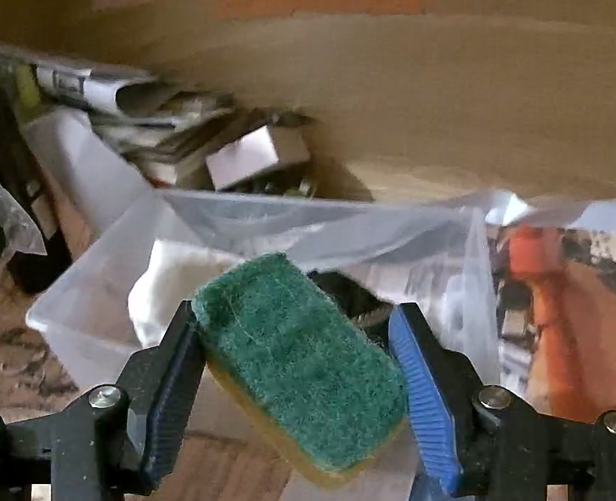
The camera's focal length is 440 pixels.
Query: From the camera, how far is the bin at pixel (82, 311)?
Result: The camera is separated from the bin at pixel (82, 311) by 25.5 centimetres.
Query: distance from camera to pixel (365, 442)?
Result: Relative to the camera, pixel (365, 442) sits at a depth of 9.2 centimetres.
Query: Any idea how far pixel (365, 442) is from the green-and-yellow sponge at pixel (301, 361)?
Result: Pixel (365, 442) and the green-and-yellow sponge at pixel (301, 361) sit about 2.7 centimetres from each other.
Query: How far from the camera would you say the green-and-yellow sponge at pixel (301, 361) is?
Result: The green-and-yellow sponge at pixel (301, 361) is at a depth of 10.8 centimetres.
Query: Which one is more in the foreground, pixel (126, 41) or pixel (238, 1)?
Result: Depth-wise, of pixel (126, 41) and pixel (238, 1), the nearer is pixel (238, 1).
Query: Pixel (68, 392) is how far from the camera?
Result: Pixel (68, 392) is at a depth of 26.6 centimetres.
